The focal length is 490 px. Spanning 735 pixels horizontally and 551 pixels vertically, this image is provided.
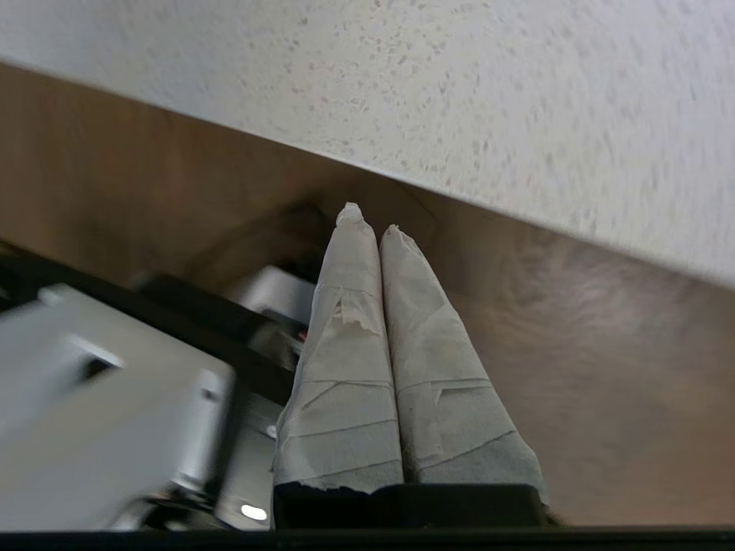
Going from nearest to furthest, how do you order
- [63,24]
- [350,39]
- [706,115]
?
[706,115]
[350,39]
[63,24]

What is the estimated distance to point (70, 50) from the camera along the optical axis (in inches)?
12.65

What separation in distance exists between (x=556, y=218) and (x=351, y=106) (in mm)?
126

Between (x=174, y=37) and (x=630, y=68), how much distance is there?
10.14 inches

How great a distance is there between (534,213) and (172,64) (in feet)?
0.79

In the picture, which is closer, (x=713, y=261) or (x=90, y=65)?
(x=713, y=261)

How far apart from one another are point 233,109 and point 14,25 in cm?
17.6

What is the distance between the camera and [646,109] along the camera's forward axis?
9.08 inches

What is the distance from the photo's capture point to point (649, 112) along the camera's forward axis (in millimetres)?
231

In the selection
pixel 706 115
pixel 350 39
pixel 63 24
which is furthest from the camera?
pixel 63 24

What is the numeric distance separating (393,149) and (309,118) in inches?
2.14

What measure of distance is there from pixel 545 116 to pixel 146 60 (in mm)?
249

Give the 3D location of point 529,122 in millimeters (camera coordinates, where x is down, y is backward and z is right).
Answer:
(-75, -248, 79)

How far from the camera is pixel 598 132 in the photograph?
24.0 cm

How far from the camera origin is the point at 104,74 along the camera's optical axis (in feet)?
1.05

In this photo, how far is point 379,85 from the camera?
0.27 m

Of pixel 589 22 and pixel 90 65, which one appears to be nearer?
pixel 589 22

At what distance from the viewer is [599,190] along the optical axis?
0.25m

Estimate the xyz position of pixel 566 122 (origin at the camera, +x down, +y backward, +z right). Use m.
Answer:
(-0.074, -0.243, 0.095)

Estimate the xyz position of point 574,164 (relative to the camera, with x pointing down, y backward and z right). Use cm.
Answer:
(-5.4, -24.6, 10.0)

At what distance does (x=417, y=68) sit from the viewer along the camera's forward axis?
259 mm

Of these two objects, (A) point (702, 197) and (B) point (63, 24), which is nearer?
(A) point (702, 197)

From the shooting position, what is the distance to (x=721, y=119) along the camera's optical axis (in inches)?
8.75
